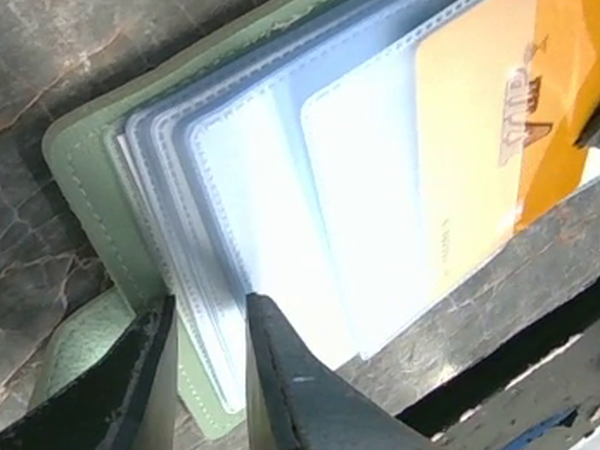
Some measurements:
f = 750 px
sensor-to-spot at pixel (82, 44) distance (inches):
4.3
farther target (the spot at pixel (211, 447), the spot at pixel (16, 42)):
spot at pixel (211, 447)
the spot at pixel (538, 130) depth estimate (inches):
6.7
